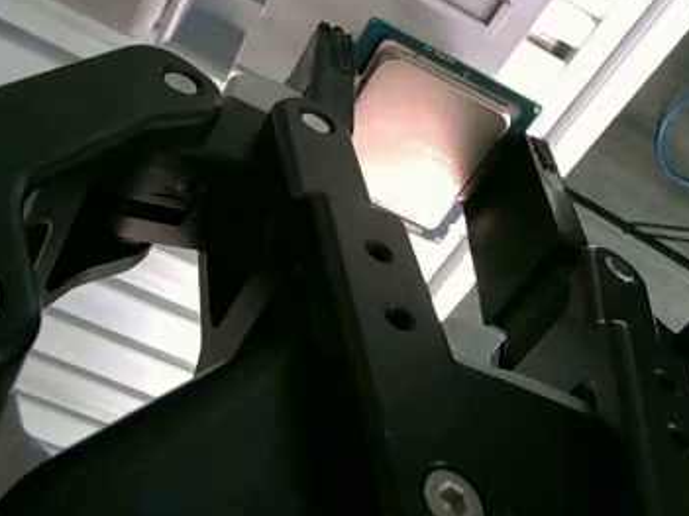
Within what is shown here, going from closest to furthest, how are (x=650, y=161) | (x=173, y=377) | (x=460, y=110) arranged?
1. (x=460, y=110)
2. (x=173, y=377)
3. (x=650, y=161)

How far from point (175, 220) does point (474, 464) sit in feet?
0.187

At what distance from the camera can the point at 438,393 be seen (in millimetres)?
75

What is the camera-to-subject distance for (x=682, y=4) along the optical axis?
0.326 meters

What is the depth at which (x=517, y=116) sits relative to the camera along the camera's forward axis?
145mm

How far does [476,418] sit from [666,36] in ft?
1.031

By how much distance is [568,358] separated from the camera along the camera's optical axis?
10.6 centimetres

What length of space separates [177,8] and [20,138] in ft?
0.752

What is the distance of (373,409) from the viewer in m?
0.070

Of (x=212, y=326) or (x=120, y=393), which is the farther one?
(x=120, y=393)

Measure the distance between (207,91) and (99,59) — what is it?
1.5 cm

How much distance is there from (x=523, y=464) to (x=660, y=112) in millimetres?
1349

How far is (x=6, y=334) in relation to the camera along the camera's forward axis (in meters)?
0.066

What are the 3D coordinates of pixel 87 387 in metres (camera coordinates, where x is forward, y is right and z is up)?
(0.502, -0.161, -0.080)

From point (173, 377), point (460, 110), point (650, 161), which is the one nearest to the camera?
point (460, 110)

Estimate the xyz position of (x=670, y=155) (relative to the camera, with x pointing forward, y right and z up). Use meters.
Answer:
(1.347, 0.579, 0.181)

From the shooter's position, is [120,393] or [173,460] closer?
[173,460]

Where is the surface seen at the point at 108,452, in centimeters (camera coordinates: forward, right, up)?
(6.4, -1.9, -1.5)

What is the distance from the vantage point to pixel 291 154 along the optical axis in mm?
100

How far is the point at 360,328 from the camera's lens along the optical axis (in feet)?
0.252

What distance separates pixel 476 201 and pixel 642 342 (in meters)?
0.060

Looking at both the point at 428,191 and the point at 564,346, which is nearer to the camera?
the point at 564,346

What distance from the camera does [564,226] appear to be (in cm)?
12.8
